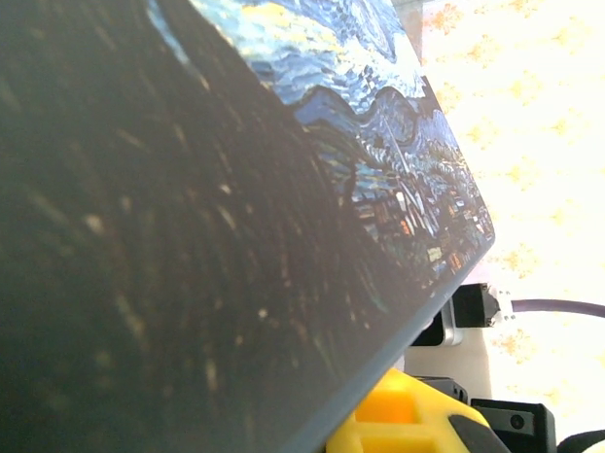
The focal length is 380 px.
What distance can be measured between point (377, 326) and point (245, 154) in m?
0.04

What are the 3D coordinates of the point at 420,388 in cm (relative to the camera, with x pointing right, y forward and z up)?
(2.2, 7.2, -3.1)

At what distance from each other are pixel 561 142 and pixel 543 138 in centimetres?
2.6

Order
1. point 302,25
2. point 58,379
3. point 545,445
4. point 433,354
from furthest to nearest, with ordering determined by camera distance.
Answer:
point 433,354
point 545,445
point 302,25
point 58,379

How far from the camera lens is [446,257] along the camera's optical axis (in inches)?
3.74

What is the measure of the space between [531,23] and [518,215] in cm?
31.3

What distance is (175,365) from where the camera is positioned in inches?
1.60

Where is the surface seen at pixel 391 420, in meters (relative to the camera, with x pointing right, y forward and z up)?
(0.016, 0.066, -0.034)

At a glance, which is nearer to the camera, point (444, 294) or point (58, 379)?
point (58, 379)

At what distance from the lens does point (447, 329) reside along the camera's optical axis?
0.20 m

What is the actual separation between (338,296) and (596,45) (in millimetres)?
743

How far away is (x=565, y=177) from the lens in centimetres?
59.9

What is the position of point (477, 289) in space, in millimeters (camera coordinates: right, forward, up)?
(92, 200, -33)

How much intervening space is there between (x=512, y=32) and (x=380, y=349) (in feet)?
2.45

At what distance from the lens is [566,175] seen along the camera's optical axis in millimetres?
598

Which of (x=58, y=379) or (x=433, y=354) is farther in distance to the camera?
(x=433, y=354)

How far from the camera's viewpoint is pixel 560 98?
604 millimetres

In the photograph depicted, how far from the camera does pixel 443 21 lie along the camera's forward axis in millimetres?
688

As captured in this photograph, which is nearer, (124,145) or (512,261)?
(124,145)

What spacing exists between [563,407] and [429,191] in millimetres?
680

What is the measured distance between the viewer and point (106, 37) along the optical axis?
1.73 inches

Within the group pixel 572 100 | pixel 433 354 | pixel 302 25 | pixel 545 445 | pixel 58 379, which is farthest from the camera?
pixel 572 100

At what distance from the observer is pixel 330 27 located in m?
0.08
